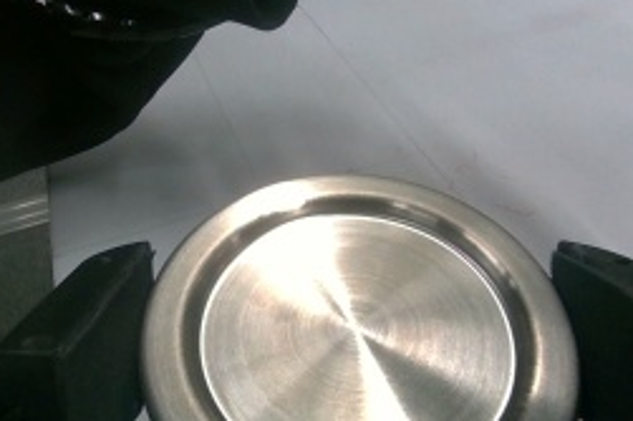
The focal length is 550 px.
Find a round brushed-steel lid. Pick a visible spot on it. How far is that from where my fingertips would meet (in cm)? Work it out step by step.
Where the fingertips would meet: pixel (344, 286), depth ≈ 11.2 cm
Round brushed-steel lid: pixel (359, 364), depth ≈ 7.9 cm
Ahead = object depth - fingertip depth = 7.9 - 11.2 = -3.3 cm
Right of the fingertips ≈ -0.1 cm
Down from the fingertips ≈ 0.9 cm
Straight-line distance = √(ahead² + right² + down²) = √((-3.3)² + (-0.1)² + 0.9²) = 3.4 cm
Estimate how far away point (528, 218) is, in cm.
26.8
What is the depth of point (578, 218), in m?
0.266
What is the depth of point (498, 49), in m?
0.373
